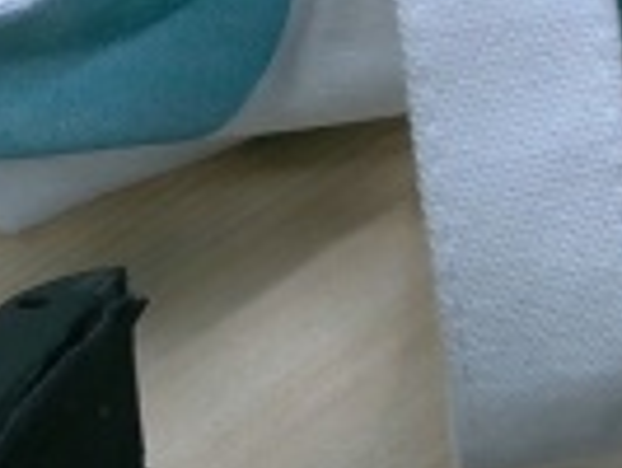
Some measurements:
depth of pixel x=301, y=334 ... 17.5 cm
depth at pixel x=133, y=11 ... 14.7 cm
pixel x=114, y=11 z distance from camera ... 14.5 cm
depth to pixel x=334, y=44 ... 15.7 cm
range to pixel x=465, y=16 ... 10.2 cm
pixel x=16, y=446 z-depth ... 6.9 cm
pixel x=203, y=58 depth value ... 15.6 cm
